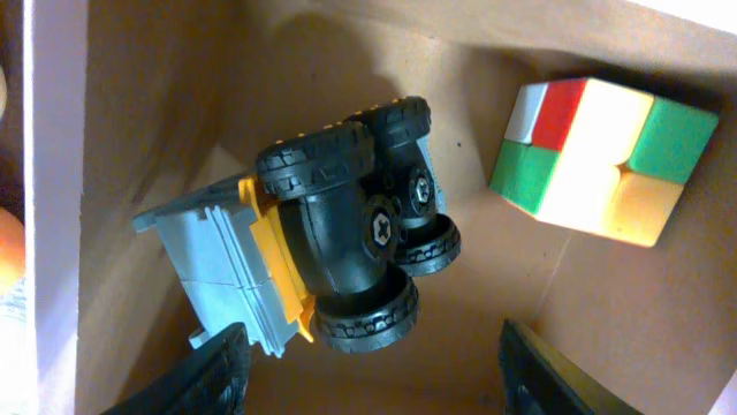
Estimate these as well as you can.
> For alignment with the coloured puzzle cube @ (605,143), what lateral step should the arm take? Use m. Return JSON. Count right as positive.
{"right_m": 0.082}
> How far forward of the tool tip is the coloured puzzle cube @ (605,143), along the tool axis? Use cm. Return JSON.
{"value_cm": 5.3}
